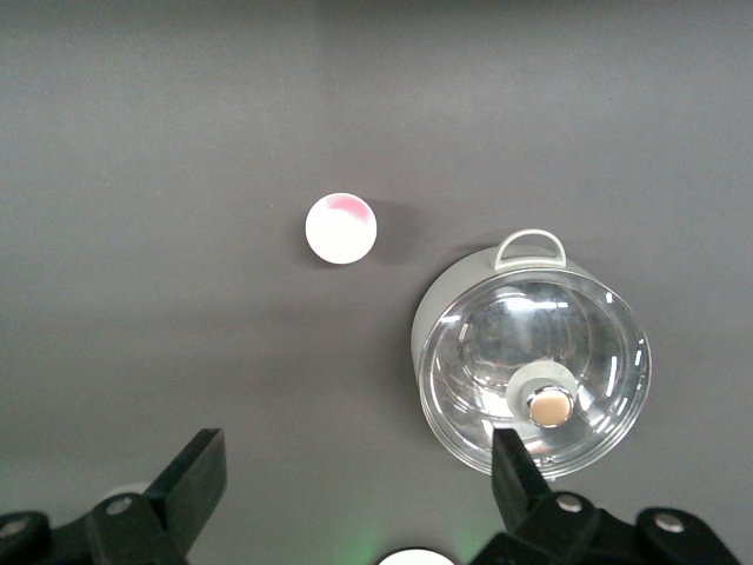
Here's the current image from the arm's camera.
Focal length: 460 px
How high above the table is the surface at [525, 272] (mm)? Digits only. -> 119
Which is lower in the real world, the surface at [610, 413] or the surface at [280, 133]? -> surface at [280, 133]
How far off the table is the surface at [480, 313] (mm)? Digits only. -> 29
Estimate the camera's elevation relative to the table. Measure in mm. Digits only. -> 562
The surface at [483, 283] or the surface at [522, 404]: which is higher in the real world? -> surface at [522, 404]
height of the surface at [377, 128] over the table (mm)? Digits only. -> 0
